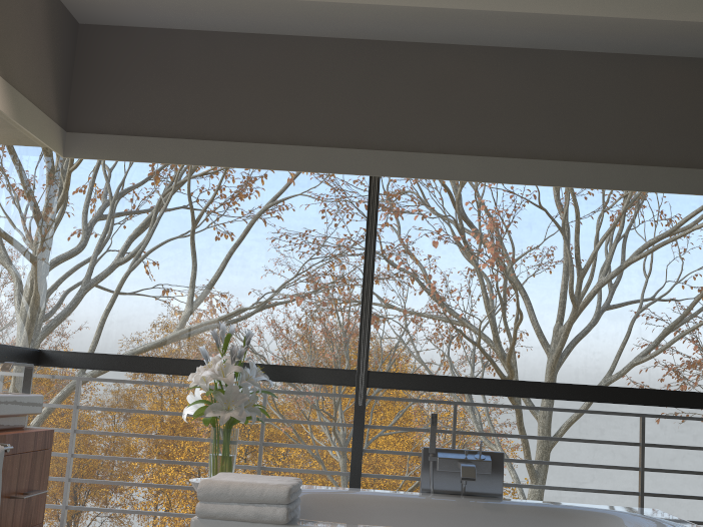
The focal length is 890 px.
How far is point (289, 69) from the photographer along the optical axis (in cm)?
518

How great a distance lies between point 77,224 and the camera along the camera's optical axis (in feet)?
24.9

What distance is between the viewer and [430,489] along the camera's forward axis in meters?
4.30

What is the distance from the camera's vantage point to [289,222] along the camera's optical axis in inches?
284

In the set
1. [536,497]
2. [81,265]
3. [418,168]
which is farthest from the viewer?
[81,265]

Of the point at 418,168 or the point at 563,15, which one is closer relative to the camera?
the point at 563,15

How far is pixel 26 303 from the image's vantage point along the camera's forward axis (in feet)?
52.9

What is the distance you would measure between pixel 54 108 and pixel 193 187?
254 centimetres

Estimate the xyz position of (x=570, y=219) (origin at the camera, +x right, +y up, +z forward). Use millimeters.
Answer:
(1738, 346, 7018)

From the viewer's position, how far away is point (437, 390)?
16.1 ft

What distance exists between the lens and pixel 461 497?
13.6 feet

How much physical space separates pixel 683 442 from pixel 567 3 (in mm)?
3770

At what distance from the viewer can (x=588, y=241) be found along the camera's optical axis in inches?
271

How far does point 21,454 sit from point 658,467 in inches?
179

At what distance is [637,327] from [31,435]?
4587 millimetres

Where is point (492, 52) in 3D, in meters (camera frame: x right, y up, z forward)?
(0.82, 1.23, 5.15)

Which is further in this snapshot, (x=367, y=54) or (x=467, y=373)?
(x=467, y=373)

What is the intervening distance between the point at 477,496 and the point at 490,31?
252 centimetres

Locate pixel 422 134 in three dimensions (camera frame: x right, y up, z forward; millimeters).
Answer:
(406, 740, 5091)

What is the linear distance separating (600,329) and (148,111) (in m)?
3.68

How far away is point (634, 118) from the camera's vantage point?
16.6ft

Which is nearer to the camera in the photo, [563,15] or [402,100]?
[563,15]

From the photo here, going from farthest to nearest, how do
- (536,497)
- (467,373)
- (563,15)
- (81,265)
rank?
(81,265), (536,497), (467,373), (563,15)
